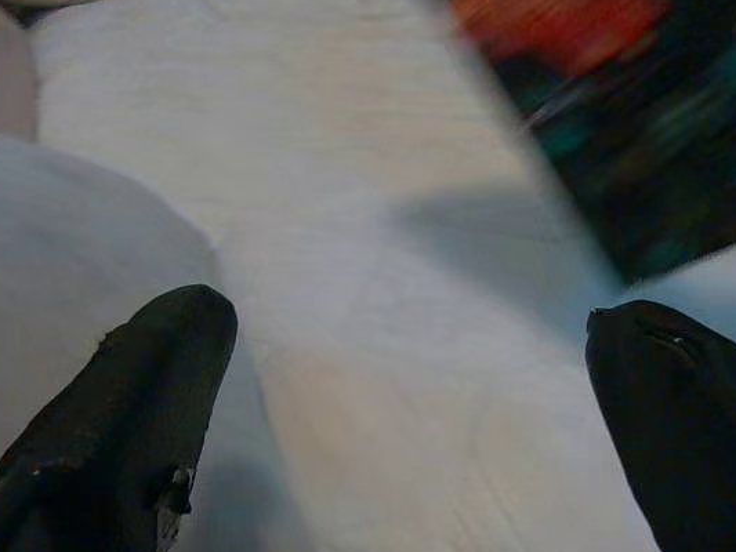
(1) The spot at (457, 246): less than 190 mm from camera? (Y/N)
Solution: N.
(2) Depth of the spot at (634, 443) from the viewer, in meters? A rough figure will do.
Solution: Maybe 0.09 m.
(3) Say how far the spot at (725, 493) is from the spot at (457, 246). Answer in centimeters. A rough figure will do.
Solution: Approximately 32 cm.
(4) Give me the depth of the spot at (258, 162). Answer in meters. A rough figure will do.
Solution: The camera is 0.49 m from the spot at (258, 162).
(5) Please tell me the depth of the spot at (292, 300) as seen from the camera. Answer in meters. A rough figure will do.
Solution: Approximately 0.37 m.
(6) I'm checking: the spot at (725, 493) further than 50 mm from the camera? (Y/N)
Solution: Y.
